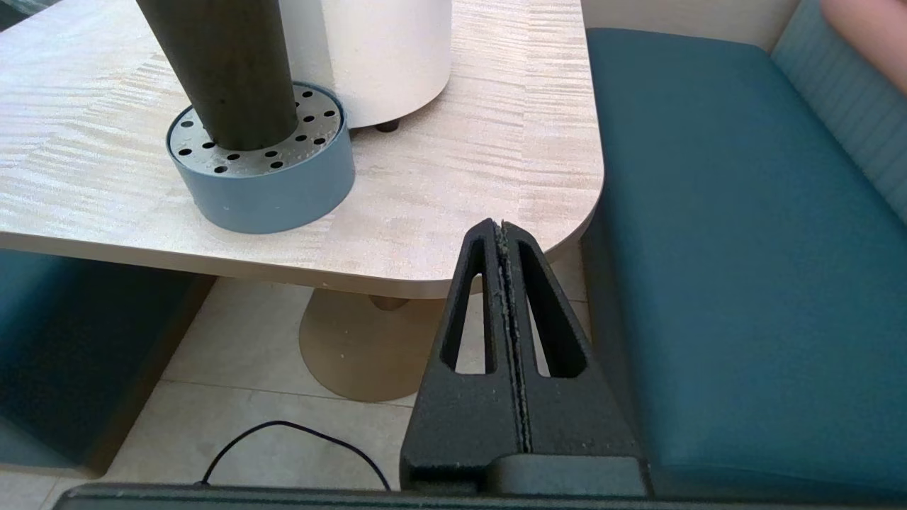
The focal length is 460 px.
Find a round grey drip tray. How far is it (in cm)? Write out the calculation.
Position in the image: (266, 190)
Opposite edges: (184, 180), (350, 143)
Apparent size = sqrt((350 - 184)^2 + (180 - 143)^2) = 170 px
Actual size: about 11.1 cm
Depth = focal length * actual size / apparent size = 460 * 11.1 / 170 = 30.0 cm
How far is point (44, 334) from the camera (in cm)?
69.7
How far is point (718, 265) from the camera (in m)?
0.717
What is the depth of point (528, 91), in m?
0.459
